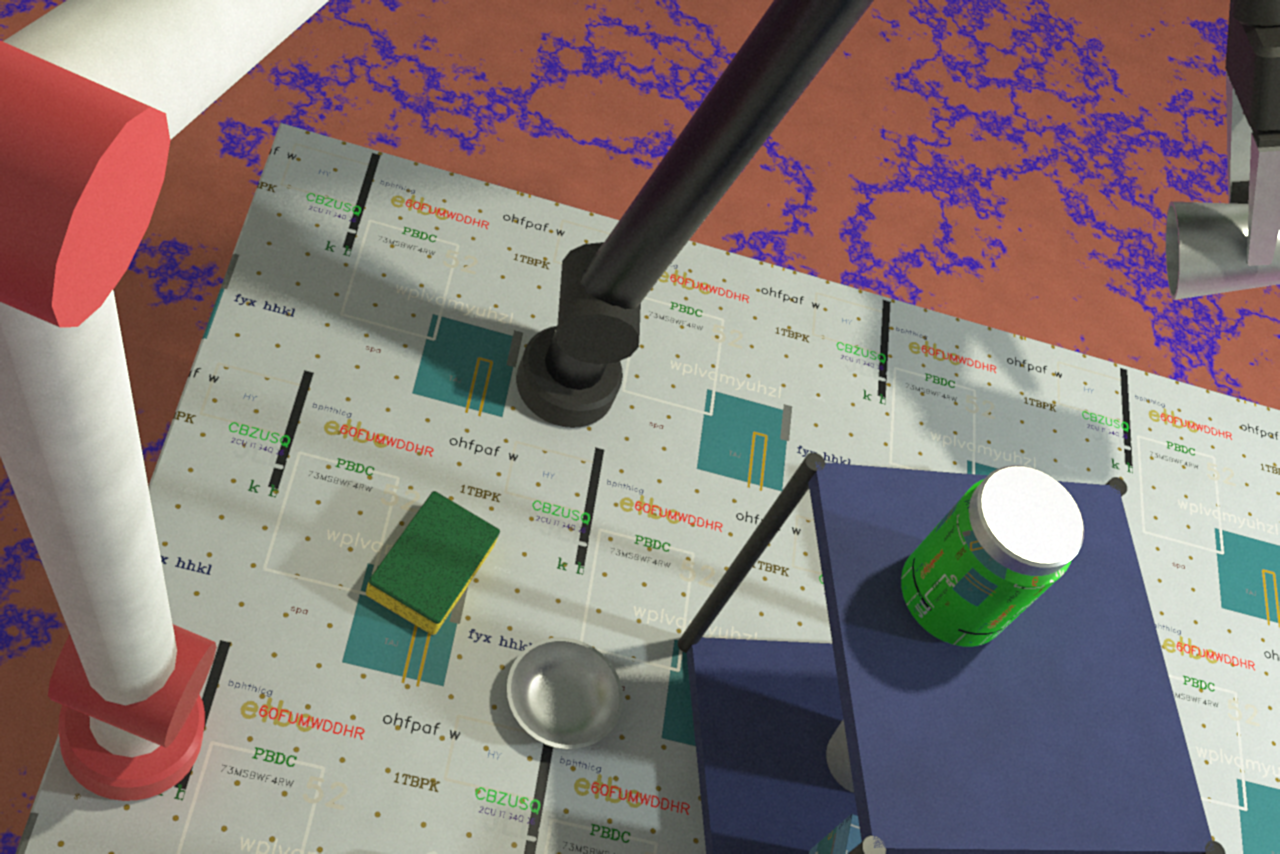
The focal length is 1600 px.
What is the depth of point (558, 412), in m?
1.336
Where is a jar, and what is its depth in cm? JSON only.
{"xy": [992, 555], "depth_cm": 91.8}
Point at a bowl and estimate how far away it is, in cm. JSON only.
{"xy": [564, 693], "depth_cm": 122.4}
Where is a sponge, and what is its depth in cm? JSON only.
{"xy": [432, 562], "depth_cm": 122.8}
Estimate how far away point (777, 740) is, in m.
1.239
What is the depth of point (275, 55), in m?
2.360
